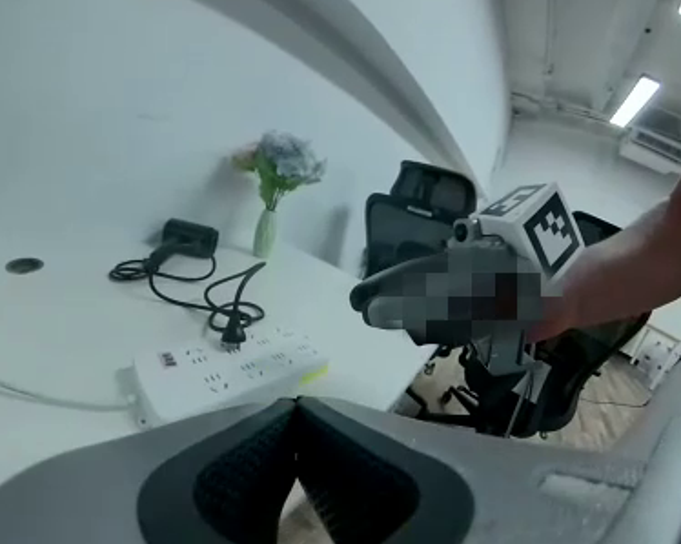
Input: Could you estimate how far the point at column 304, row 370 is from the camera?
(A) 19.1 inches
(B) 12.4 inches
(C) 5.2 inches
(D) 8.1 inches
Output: B
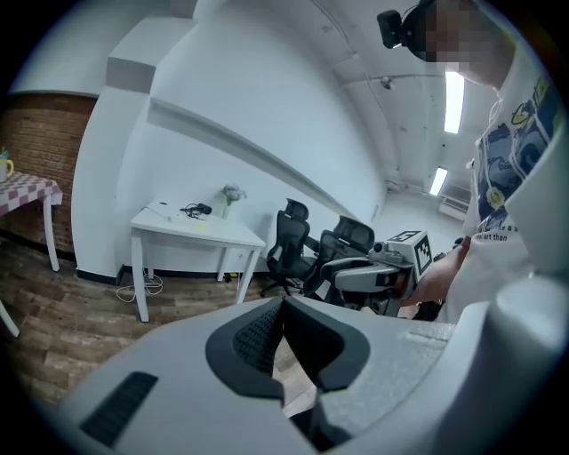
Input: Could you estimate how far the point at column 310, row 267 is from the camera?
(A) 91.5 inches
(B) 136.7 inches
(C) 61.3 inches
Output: C
